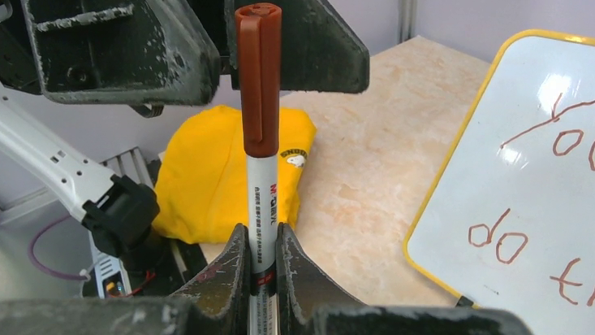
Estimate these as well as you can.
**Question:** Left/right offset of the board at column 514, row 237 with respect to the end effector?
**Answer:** 0.244 m to the right

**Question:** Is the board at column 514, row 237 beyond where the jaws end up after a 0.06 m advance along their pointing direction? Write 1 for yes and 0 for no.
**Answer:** 1

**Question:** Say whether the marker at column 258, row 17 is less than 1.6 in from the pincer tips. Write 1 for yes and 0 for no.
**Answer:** 0

